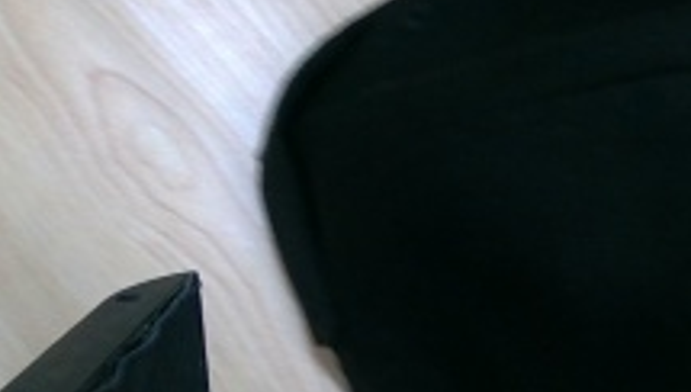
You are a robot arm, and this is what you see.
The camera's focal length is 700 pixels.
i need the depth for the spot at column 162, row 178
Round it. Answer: 21 centimeters or so.
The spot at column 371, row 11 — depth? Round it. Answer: The spot at column 371, row 11 sits about 23 centimeters away.
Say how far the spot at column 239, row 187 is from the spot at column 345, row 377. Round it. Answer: ~6 centimeters
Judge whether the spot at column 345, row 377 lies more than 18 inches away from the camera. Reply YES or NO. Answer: NO
